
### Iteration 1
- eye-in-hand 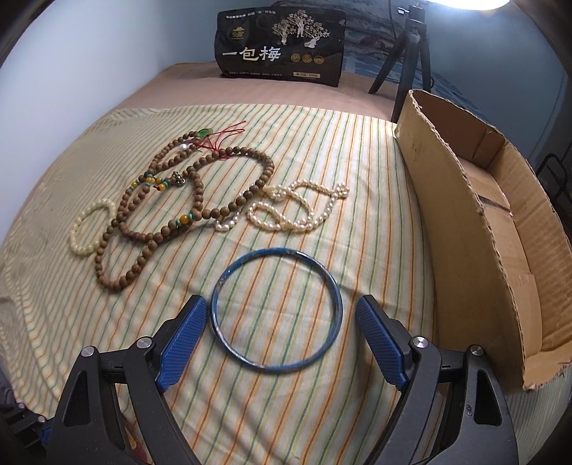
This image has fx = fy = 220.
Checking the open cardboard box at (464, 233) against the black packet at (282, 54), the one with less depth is the open cardboard box.

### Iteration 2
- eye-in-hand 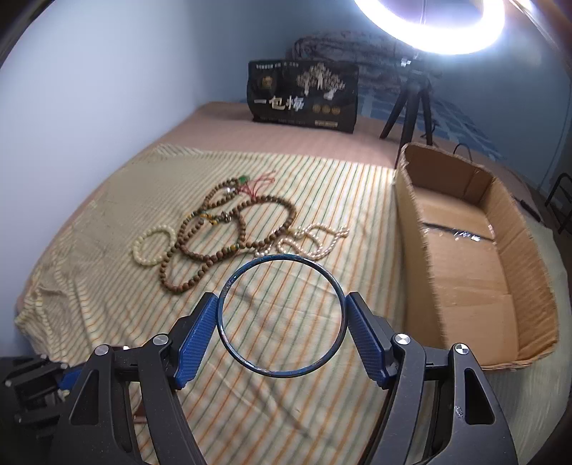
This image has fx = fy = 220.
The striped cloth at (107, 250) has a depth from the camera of 22 cm.
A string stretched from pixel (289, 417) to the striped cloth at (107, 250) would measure 28 cm.
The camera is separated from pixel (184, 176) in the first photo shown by 16 cm.

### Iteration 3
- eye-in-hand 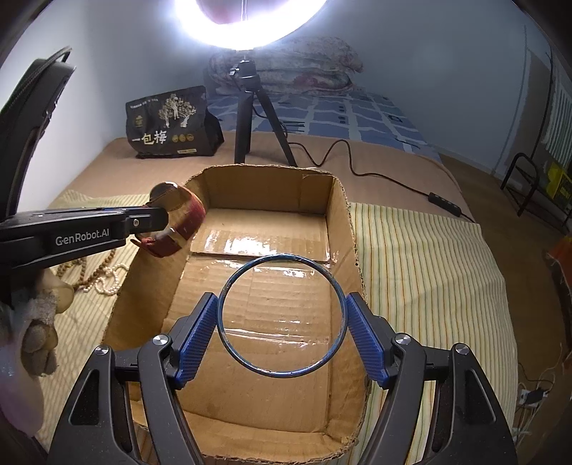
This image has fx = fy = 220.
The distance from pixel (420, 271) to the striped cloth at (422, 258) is 2 cm.
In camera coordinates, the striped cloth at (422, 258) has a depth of 22 cm.
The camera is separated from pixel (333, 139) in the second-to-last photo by 37 cm.

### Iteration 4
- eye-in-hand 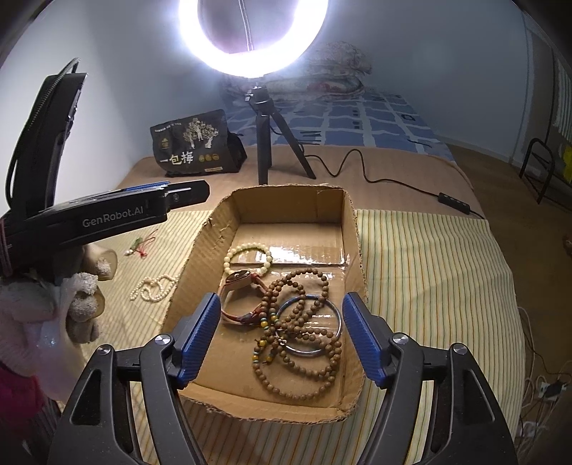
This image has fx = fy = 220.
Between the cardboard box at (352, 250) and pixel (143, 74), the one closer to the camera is the cardboard box at (352, 250).
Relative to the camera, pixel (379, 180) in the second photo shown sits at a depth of 28 cm.
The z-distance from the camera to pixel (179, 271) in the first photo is 12 cm.
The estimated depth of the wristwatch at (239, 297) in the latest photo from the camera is 25 cm.
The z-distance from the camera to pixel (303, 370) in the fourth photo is 17 cm.
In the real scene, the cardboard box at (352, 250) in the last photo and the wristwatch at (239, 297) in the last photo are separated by 14 cm, point to point.
